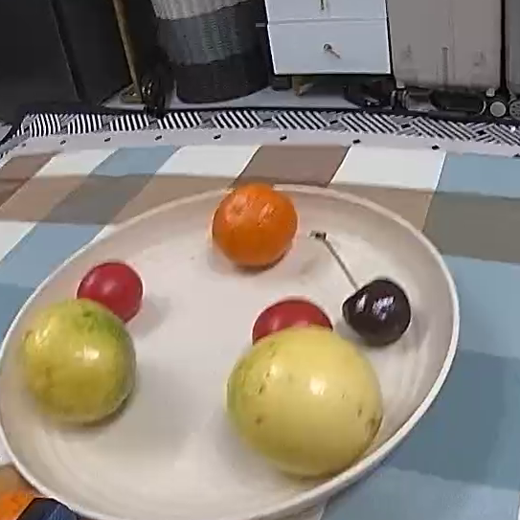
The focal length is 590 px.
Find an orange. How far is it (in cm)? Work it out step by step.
Pixel: (254, 229)
Edge pixels: (225, 254), (284, 195)
Size in pixels = sqrt((284 - 225)**2 + (254 - 195)**2) = 83 px
True size ~ 4.0 cm
Distance from the camera = focal length * true size / size in pixels = 590 * 4.0 / 83 = 28.4 cm
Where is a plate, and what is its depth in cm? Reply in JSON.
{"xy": [169, 466], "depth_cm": 21.3}
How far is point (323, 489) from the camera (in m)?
0.170
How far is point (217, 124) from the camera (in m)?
1.561
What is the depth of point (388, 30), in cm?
138.3
